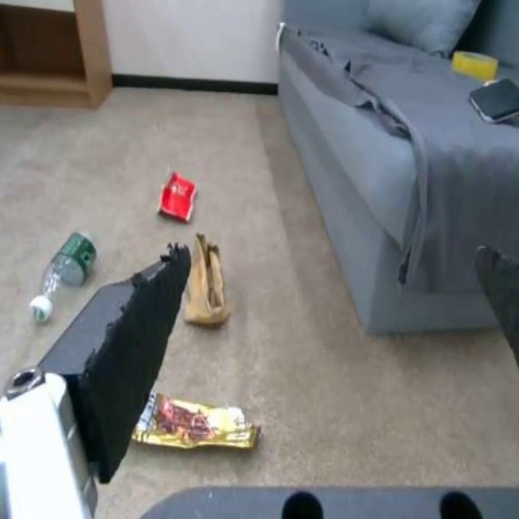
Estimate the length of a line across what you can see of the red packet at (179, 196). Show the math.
Physical span ≈ 8.7 cm
Endpoints: (161, 190), (193, 201)
Span in pixels = √((193 - 161)² + (201 - 190)²) = 34 px
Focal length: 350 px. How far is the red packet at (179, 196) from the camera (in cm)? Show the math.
Depth = focal length × physical span / span in pixels = 350 × 8.7 / 34 = 89.6 cm
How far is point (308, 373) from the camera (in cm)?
61.0
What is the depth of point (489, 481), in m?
0.506
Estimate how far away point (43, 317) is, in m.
0.617
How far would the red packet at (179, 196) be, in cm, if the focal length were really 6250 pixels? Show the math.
Depth = focal length × physical span / span in pixels = 6250 × 8.7 / 34 = 1599.3 cm
